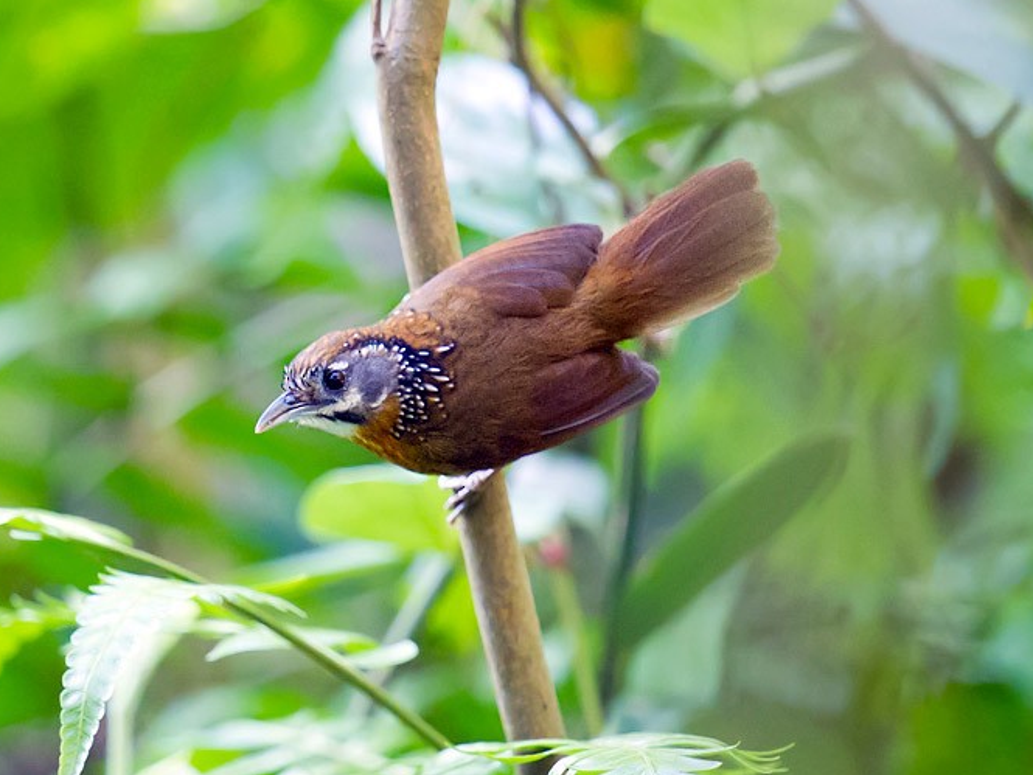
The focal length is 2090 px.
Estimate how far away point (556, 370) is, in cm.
53.5
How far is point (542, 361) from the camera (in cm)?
53.6
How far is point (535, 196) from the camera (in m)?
0.740
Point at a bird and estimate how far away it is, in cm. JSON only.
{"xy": [528, 334], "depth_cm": 53.7}
